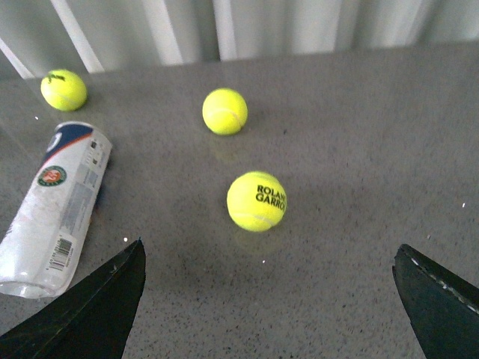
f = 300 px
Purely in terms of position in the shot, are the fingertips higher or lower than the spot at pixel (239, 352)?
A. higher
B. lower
A
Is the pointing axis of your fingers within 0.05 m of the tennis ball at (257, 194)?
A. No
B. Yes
A
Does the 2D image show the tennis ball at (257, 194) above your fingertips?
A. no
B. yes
B
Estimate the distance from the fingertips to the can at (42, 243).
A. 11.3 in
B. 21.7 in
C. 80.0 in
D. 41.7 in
A
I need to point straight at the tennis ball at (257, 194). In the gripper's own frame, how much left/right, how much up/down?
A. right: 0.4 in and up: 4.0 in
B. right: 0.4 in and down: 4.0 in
B
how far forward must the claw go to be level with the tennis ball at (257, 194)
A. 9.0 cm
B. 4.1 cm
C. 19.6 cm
C
